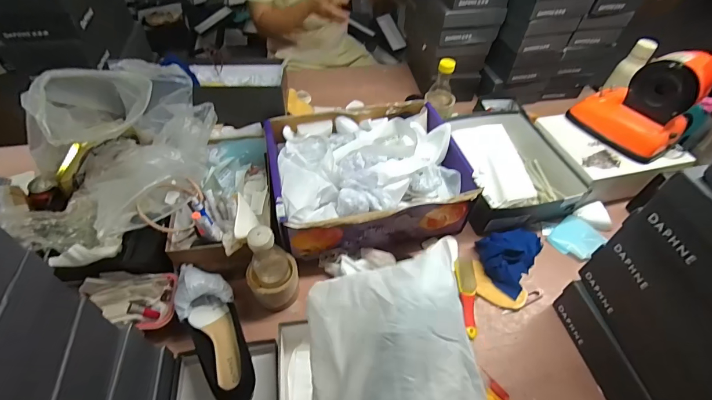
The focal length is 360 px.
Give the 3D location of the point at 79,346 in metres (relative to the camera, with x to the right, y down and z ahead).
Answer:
(-0.295, 0.157, 0.381)

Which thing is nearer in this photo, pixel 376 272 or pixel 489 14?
pixel 376 272

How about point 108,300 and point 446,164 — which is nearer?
point 108,300

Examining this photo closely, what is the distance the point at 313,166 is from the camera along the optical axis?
752 mm

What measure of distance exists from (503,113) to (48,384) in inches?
41.00

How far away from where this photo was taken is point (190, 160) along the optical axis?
0.708 meters

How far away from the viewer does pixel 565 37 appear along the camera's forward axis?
0.962m

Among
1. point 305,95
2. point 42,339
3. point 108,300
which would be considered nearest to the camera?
point 42,339

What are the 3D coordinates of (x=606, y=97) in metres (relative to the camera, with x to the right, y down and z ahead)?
(0.604, -0.247, 0.863)

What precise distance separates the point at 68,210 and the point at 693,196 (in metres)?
0.957

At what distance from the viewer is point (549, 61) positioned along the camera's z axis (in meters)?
1.018

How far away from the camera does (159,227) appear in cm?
63.5

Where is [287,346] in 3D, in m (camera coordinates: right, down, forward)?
(-0.121, 0.258, 0.628)

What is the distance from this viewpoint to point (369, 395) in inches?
13.53

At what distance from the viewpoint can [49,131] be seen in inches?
20.75

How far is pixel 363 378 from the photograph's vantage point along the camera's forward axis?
14.05 inches

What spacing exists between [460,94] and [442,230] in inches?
21.70

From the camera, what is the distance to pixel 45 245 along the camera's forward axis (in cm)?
62.3

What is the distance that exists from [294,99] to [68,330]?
2.725ft

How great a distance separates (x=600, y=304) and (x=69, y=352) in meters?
0.746

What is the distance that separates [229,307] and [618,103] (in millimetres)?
957

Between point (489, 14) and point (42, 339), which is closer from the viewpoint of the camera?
point (42, 339)

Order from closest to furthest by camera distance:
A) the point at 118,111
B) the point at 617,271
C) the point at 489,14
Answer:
1. the point at 617,271
2. the point at 118,111
3. the point at 489,14
